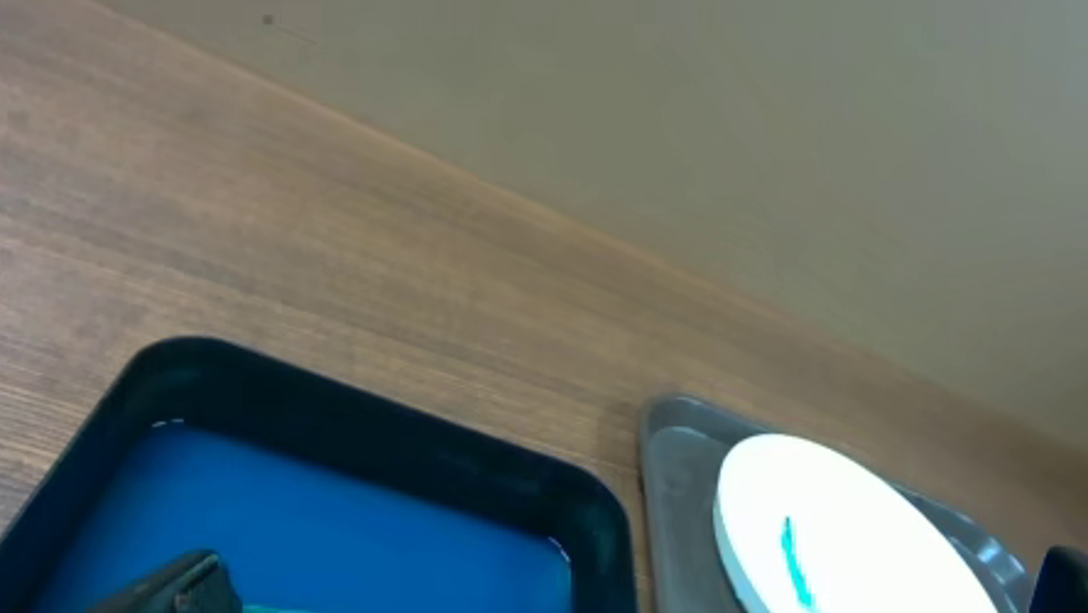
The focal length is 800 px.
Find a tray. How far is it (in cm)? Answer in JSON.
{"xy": [393, 521], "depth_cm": 30.5}
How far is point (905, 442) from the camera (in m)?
0.62
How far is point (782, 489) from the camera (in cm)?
45.5
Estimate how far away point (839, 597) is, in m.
0.41
